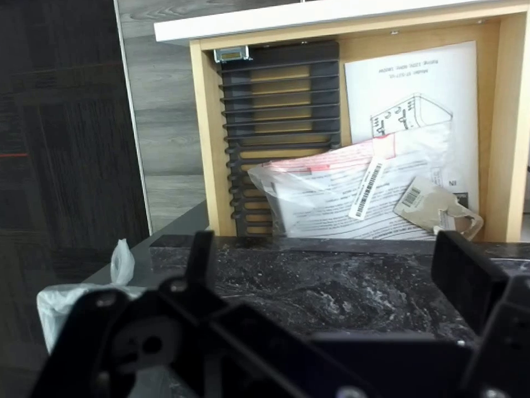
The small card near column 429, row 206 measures 54 mm across.
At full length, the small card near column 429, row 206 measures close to 99 mm.
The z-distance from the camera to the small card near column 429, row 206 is 514 mm.
